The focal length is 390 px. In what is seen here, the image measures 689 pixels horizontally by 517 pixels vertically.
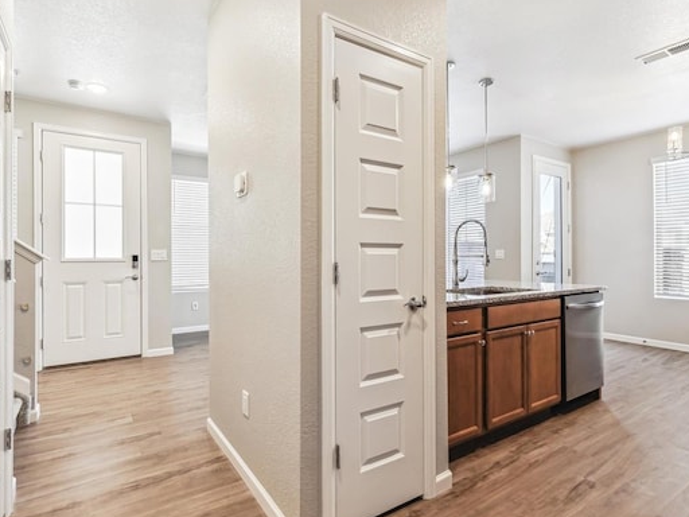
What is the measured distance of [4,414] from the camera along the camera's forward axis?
63.1 inches

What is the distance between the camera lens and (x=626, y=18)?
2677 millimetres

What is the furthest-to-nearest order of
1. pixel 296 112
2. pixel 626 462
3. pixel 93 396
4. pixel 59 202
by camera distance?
pixel 59 202 → pixel 93 396 → pixel 626 462 → pixel 296 112

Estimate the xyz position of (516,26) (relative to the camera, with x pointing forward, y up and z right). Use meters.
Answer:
(2.74, 1.57, 1.15)

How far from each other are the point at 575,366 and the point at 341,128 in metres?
2.59

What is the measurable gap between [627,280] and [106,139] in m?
6.55

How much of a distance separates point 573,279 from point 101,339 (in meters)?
6.21

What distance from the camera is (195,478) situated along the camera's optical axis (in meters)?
1.97

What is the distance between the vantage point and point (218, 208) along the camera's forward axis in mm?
2318

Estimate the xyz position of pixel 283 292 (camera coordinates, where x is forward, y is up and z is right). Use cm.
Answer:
(162, -14, -26)

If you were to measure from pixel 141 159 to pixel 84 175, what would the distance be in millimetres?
609

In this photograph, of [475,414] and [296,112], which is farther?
[475,414]

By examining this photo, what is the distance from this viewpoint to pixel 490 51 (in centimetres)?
307

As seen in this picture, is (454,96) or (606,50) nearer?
(606,50)

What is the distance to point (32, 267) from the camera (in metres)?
2.66

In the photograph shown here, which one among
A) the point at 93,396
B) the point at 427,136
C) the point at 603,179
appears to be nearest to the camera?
the point at 427,136

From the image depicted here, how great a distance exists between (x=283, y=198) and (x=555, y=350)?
231cm

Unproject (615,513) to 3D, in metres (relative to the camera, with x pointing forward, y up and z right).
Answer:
(1.82, -1.13, 1.20)

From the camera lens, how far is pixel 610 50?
3096 mm

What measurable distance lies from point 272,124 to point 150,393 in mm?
2604

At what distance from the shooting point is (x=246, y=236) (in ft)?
6.40

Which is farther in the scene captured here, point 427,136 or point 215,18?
point 215,18

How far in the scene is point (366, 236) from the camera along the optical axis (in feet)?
5.47
